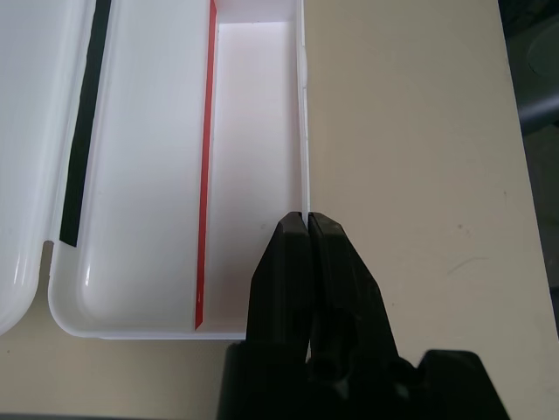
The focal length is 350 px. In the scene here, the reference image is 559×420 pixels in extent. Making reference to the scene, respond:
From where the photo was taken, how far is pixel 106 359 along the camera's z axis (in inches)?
4.93

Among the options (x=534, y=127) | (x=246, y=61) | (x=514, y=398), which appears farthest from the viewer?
(x=534, y=127)

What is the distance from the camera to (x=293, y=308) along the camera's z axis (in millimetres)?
75

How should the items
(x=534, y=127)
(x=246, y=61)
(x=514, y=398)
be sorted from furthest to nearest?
(x=534, y=127)
(x=246, y=61)
(x=514, y=398)

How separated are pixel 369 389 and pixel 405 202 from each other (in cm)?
9.4

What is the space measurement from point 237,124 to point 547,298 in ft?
0.442

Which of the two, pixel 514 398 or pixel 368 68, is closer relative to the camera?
pixel 514 398

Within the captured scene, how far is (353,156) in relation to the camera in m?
0.146

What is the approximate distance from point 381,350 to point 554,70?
1.119 ft

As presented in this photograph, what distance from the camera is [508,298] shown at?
0.414ft

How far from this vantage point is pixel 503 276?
0.421 feet

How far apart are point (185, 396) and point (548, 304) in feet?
0.442

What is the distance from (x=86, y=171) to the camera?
13.4 cm

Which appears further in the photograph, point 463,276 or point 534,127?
point 534,127

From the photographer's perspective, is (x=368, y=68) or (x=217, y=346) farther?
(x=368, y=68)

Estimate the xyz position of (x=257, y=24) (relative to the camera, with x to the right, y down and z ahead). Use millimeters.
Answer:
(-10, -88, 162)

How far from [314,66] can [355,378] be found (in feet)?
0.451

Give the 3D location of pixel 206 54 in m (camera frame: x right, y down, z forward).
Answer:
(-0.031, -0.069, 0.150)

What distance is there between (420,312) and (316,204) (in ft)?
0.186

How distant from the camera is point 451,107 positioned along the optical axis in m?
0.148

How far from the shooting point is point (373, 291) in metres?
0.081

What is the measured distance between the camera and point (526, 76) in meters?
0.304

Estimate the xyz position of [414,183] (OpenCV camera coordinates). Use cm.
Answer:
(5.5, -1.2, 14.1)
